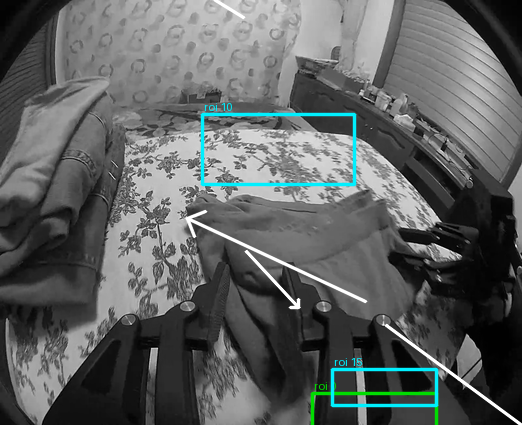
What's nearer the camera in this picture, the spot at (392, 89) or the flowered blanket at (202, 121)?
the flowered blanket at (202, 121)
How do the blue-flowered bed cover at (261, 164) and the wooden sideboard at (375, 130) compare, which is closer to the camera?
the blue-flowered bed cover
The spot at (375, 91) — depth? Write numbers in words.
one hundred thirty-one centimetres
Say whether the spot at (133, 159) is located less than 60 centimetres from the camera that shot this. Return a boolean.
true
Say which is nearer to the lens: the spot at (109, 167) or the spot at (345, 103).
the spot at (109, 167)
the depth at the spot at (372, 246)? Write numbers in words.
eighteen centimetres
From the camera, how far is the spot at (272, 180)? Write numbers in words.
twenty-five centimetres
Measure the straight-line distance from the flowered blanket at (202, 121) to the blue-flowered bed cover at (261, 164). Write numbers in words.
eighty-five centimetres
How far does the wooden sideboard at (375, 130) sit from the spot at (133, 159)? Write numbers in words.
one hundred fifty-one centimetres
